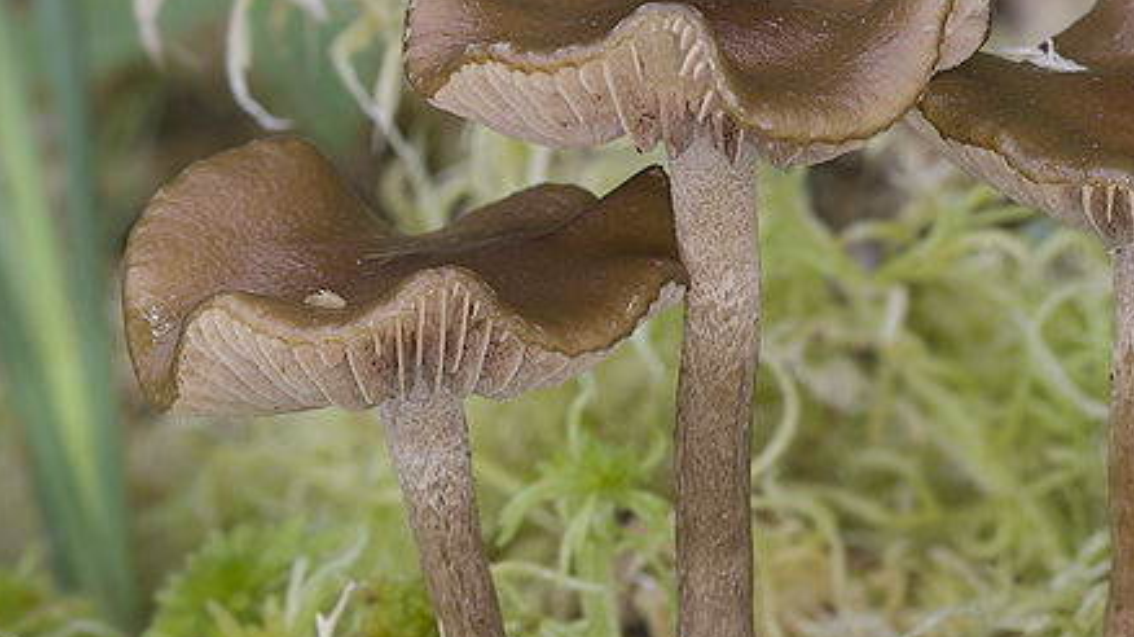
- Give the depth of the wavy mushroom cap @ <702, 42> relative to the camera. Use cm.
- 11.9 cm from the camera.
- So how far away from us is the grayish mushroom stem @ <718, 581> in this picture? Use cm.
- Somewhere near 13.7 cm.
- How far from the camera would you say the spot at pixel <718, 229> is? Use cm.
- That's 13.4 cm.
- What's the spatial distance between the grayish mushroom stem @ <718, 581> and the wavy mushroom cap @ <702, 42>? Use cm.
- About 3.0 cm apart.
- Say the depth of the spot at pixel <928, 423>. Use cm.
- The depth is 18.7 cm.
- the depth at the spot at pixel <902, 524>? Use cm.
- The spot at pixel <902, 524> sits about 18.2 cm away.
- depth from camera for the spot at pixel <53, 288>
Use cm.
- I'd say 18.8 cm.
